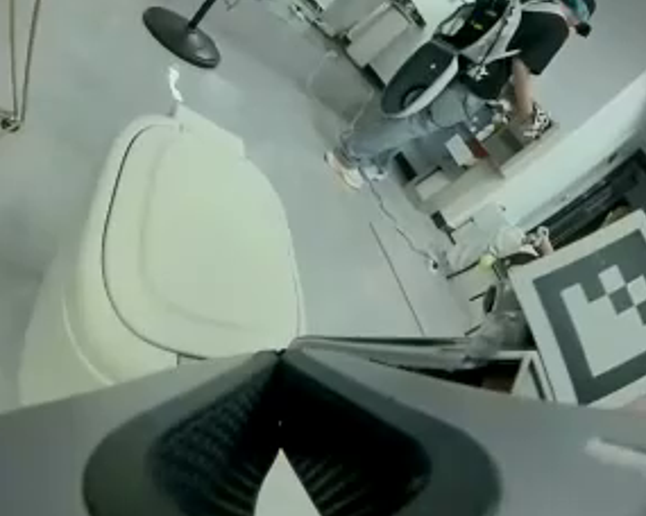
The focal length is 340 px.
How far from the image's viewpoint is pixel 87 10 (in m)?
0.823

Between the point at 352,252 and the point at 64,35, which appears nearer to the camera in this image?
the point at 64,35

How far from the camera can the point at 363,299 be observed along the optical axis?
1.306 meters

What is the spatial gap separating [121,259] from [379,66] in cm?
383.0

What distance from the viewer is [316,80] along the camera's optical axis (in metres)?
2.211

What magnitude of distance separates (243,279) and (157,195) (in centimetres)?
10.0

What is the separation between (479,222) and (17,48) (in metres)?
3.257

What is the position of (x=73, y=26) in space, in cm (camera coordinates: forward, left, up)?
(74.5, 78.7, 71.2)

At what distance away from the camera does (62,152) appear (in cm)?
58.7

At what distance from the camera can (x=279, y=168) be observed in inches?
52.44

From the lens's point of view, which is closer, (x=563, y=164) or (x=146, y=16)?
(x=146, y=16)

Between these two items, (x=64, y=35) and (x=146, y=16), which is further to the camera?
(x=146, y=16)

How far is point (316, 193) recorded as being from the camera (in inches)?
57.62

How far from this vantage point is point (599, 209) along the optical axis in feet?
14.010

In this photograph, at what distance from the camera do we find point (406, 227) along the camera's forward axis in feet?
7.227

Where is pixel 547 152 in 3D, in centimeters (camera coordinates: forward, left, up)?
(242.4, -181.4, 76.8)

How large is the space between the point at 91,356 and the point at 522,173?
10.058 ft

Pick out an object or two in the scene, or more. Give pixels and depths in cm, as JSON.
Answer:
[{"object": "bin", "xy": [175, 261], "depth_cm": 23.6}]
